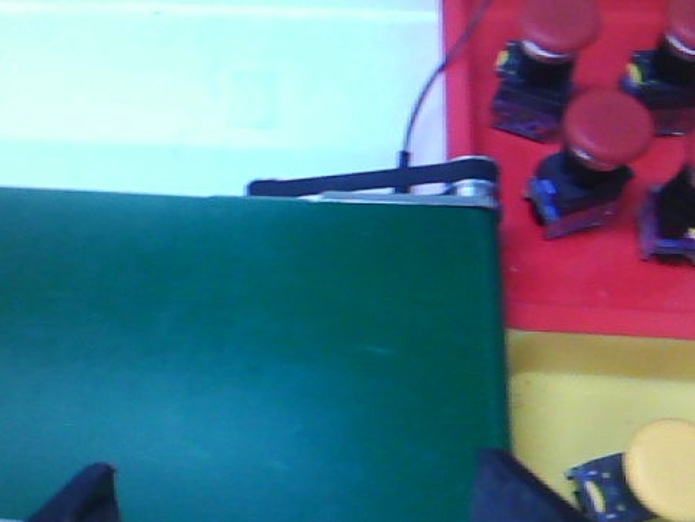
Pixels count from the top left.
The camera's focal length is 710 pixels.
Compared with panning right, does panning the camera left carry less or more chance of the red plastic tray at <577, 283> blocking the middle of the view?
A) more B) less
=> B
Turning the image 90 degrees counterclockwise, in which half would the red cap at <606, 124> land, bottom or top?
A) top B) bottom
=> A
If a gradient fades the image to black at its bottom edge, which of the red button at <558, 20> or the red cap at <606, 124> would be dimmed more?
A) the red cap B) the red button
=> A
